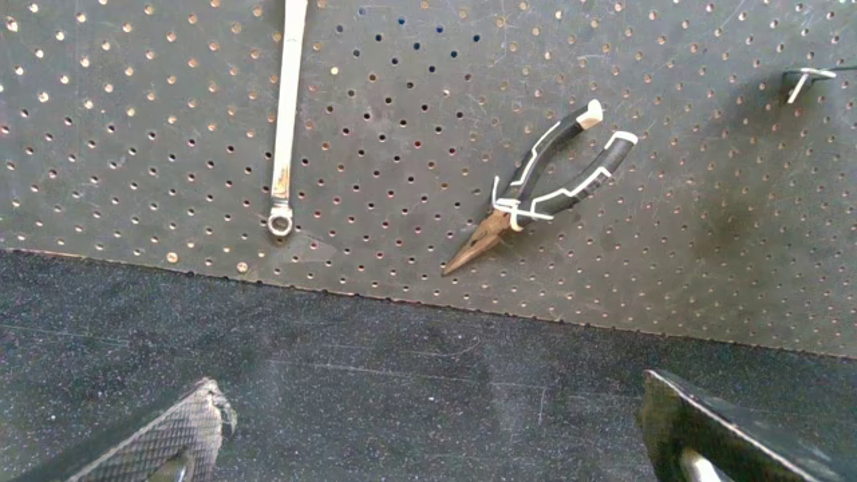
what sideways move puts the gripper in line with the hook near <809, 72> in cm?

26.3 to the right

If the jaws kept going straight ahead, would they pass within 4.8 cm of the pliers near <508, 208>?

Nope

distance from camera to the wrench near <285, 121> in cm?

29.3

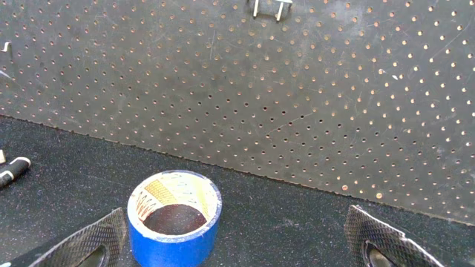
what sideways move puts the gripper in line with the tape roll near <174, 219> in cm?

7.3 to the left

distance from camera to the tape roll near <174, 219> in cm?

27.6

